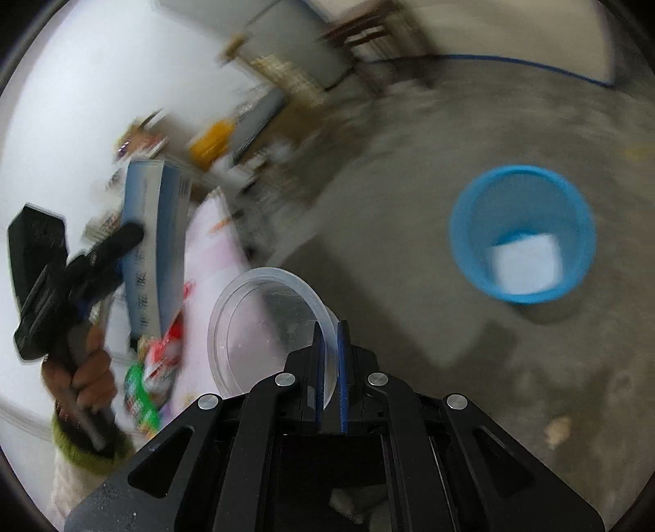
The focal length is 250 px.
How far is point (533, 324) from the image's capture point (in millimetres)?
417

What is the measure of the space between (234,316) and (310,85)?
5.418ft

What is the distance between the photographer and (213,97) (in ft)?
4.880

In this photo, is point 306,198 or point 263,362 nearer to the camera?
point 263,362

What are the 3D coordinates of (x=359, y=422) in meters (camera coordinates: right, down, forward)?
(0.007, 0.045, 0.065)

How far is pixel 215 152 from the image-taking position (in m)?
1.422

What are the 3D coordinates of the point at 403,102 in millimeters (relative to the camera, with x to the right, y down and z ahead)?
(300, -730, 898)

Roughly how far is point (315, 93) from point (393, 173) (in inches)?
38.83

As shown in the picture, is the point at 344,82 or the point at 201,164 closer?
the point at 344,82

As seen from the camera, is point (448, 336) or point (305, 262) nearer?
point (448, 336)

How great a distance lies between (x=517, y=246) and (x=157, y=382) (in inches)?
31.35

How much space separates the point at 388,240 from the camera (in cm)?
75.2

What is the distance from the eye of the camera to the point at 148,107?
1.260 m

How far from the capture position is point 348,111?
3.778 feet

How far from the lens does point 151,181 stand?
4.71 inches

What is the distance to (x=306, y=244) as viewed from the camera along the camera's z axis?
1007mm

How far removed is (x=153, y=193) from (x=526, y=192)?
54.7cm
